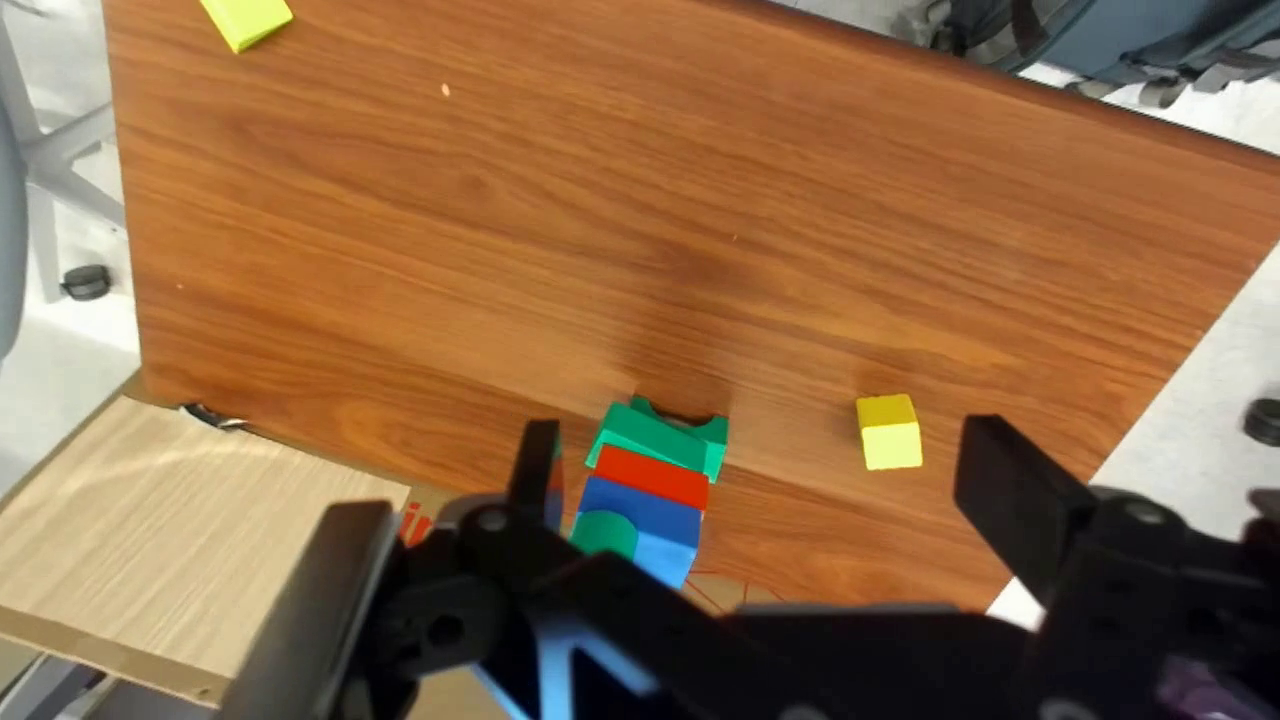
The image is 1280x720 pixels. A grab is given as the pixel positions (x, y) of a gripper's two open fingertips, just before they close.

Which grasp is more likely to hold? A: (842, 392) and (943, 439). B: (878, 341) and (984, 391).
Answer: A

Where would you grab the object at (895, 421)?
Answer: [[840, 427], [933, 419]]

